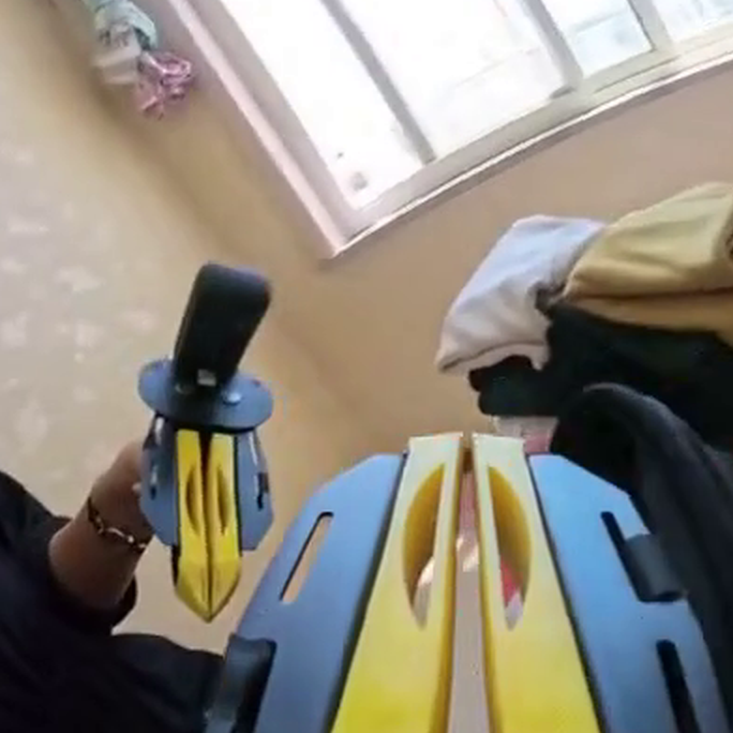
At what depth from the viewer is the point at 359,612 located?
7.5 centimetres

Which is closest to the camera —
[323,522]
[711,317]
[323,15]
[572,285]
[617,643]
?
[617,643]

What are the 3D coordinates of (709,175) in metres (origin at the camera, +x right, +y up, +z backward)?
(0.903, 0.562, -1.208)

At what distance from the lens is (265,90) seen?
149.9cm

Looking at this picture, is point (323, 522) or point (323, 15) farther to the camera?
point (323, 15)

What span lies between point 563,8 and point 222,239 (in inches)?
47.46

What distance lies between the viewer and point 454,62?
141.4 centimetres

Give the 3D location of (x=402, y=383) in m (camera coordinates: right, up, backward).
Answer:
(0.117, -0.054, -1.758)

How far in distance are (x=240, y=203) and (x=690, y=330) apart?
140.7 cm

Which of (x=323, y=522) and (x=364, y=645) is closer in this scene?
(x=364, y=645)

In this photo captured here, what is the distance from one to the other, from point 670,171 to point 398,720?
1.53 meters

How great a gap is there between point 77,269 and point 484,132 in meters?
1.15

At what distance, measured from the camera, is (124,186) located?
1359 mm

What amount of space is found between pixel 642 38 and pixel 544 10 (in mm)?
295

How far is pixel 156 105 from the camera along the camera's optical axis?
53.53 inches

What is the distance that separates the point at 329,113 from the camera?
1537 mm

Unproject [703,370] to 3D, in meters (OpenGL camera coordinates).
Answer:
(0.300, 0.006, -0.411)

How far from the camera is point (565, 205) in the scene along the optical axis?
1.36m

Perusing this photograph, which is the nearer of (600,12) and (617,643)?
(617,643)

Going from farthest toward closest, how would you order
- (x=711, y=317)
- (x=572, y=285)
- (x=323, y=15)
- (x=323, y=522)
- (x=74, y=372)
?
1. (x=323, y=15)
2. (x=74, y=372)
3. (x=572, y=285)
4. (x=711, y=317)
5. (x=323, y=522)

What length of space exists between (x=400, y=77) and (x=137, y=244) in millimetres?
867

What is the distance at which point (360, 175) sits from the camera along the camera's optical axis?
5.220 feet

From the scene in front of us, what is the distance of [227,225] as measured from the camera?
1.61 meters
